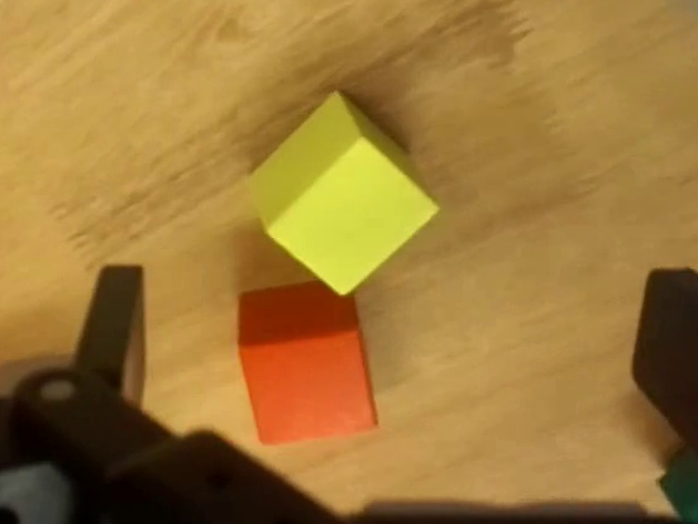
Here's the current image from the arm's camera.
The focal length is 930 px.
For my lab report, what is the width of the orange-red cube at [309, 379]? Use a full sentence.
To grasp the orange-red cube at [309, 379], the gripper must open about 3.2 cm.

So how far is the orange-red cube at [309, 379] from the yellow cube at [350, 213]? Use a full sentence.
The segment joining the orange-red cube at [309, 379] and the yellow cube at [350, 213] has a length of 5.0 cm.

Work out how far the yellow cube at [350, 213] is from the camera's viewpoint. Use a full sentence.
The distance from the camera to the yellow cube at [350, 213] is 22.2 cm.

